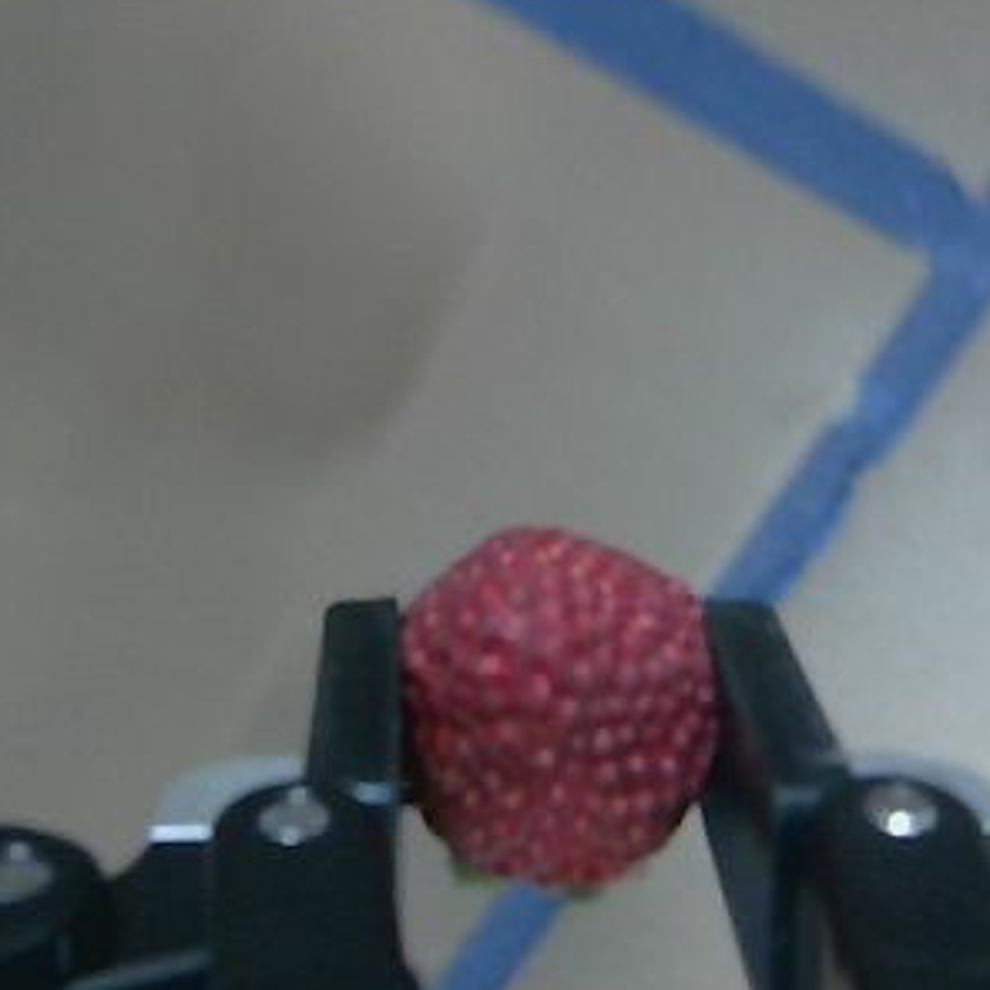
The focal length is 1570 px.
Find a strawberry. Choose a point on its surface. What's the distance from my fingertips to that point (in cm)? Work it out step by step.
Where the fingertips would meet: pixel (553, 701), depth ≈ 15.9 cm
Strawberry: pixel (558, 659), depth ≈ 13.4 cm
Forward = object depth − fingertip depth = 13.4 − 15.9 = -2.5 cm
Right of the fingertips ≈ -0.1 cm
Down from the fingertips ≈ -1.0 cm
Total distance = √(forward² + right² + down²) = √((-2.5)² + (-0.1)² + (-1.0)²) = 2.7 cm
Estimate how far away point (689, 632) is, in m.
0.143
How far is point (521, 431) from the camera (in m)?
0.180
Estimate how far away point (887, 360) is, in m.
0.186
